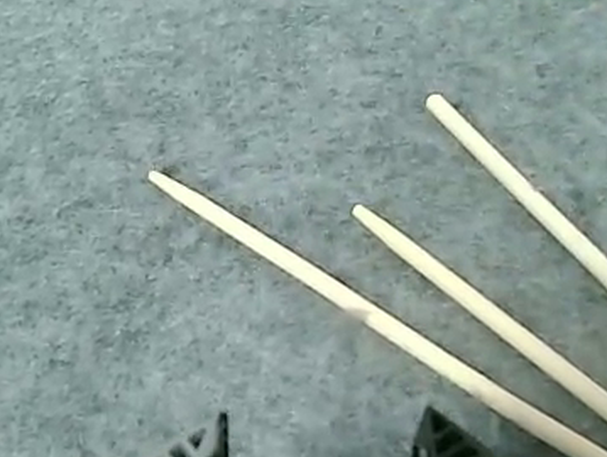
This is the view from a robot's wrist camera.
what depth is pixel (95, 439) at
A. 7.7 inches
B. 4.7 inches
A. 7.7 inches
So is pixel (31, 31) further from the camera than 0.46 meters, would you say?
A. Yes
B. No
B. No
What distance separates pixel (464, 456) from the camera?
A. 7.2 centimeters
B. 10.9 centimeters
B. 10.9 centimeters
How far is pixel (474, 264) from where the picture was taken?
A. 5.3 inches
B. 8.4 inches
B. 8.4 inches
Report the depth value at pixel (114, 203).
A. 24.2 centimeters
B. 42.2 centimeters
A. 24.2 centimeters
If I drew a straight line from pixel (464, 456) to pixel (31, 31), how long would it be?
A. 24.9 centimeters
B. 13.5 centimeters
A. 24.9 centimeters
